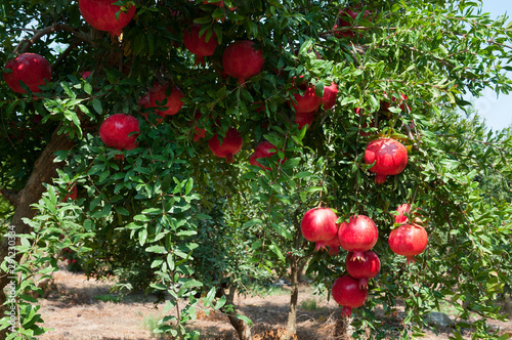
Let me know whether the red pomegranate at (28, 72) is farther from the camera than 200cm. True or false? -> false
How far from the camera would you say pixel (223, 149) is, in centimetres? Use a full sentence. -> The z-distance from the camera to pixel (223, 149) is 116.4cm.
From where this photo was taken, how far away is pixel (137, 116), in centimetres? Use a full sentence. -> In this image, the depth of pixel (137, 116) is roughly 106.6cm.
